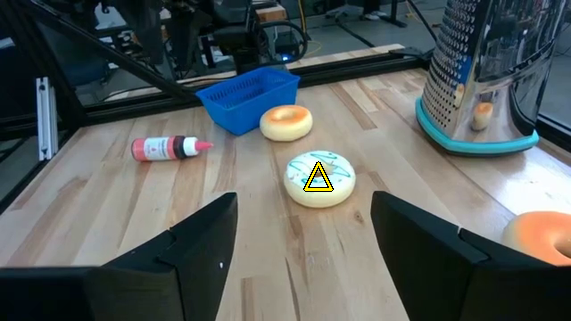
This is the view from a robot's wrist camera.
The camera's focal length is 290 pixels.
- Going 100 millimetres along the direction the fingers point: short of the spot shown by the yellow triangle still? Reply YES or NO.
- YES.
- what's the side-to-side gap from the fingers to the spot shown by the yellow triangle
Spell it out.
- Right thirty-one millimetres.
